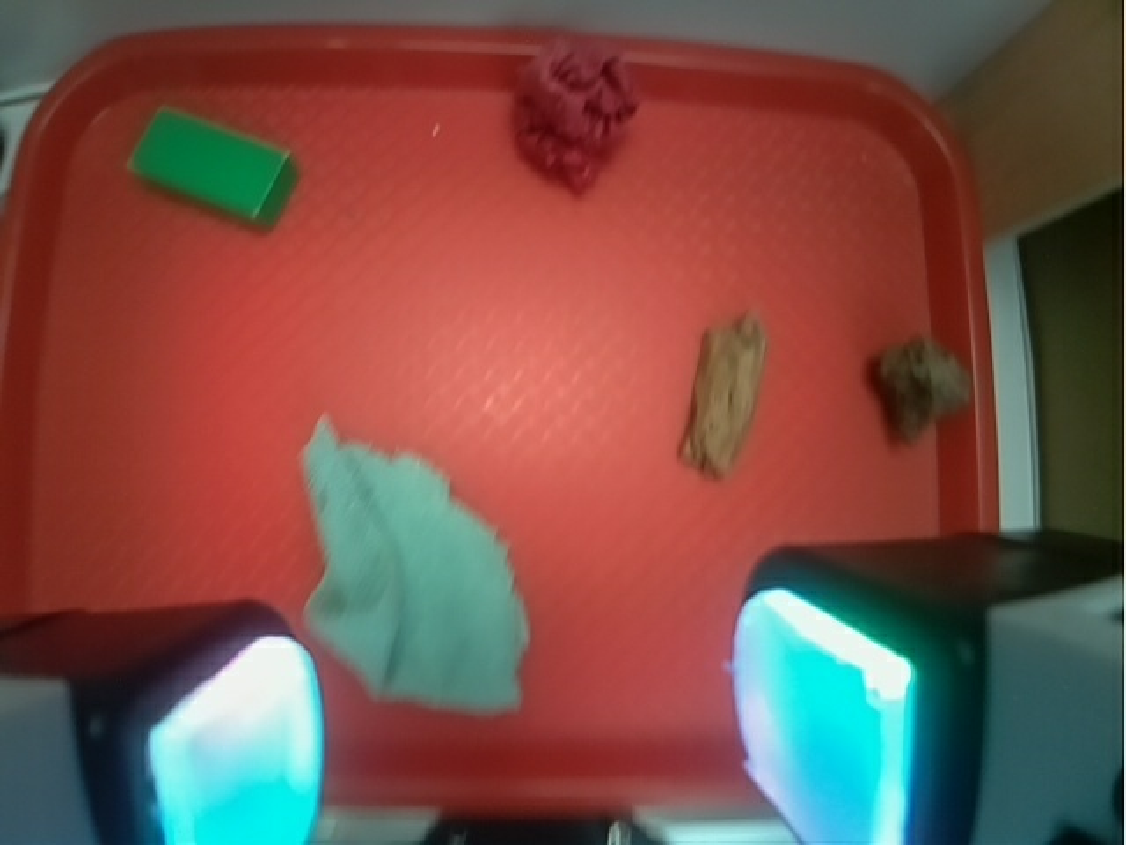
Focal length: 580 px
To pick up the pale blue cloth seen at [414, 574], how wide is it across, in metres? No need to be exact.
That'd be about 0.07 metres.
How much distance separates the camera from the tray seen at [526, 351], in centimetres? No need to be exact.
Its depth is about 23 centimetres.
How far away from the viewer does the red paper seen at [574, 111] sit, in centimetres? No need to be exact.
I'd estimate 21 centimetres.
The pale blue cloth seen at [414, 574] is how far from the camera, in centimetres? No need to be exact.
That's 21 centimetres.
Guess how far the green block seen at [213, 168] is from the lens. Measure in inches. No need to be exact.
I'd say 9 inches.
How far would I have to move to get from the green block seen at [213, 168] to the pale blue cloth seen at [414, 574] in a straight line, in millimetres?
That's roughly 177 millimetres.
